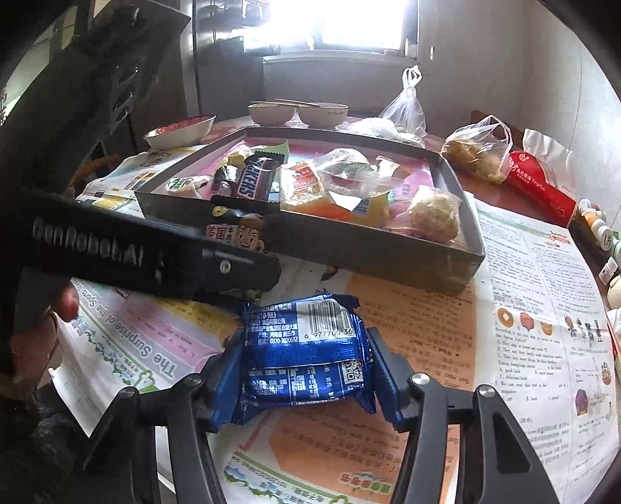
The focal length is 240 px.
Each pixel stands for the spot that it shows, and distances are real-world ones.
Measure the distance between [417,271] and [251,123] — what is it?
24.11 inches

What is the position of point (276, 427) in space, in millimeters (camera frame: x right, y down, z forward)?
(-15, 74, 95)

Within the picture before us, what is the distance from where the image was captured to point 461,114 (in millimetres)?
870

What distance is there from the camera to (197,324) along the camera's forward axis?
13.4cm

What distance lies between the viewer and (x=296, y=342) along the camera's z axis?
102 millimetres

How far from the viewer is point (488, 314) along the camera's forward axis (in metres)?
0.137

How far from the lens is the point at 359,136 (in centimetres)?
29.4

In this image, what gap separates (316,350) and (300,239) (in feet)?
0.267

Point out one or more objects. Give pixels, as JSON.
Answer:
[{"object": "newspaper-covered tabletop", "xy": [523, 310]}]

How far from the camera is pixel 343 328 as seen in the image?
10.6 cm

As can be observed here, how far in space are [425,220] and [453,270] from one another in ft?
0.130

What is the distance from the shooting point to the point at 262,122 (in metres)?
0.460

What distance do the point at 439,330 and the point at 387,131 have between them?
1.103 ft

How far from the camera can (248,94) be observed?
3.254ft

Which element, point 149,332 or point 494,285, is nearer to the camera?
point 149,332

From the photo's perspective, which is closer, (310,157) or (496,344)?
(496,344)

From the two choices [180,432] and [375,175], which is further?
[375,175]

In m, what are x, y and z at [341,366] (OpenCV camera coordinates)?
(0.014, 0.040, 0.093)
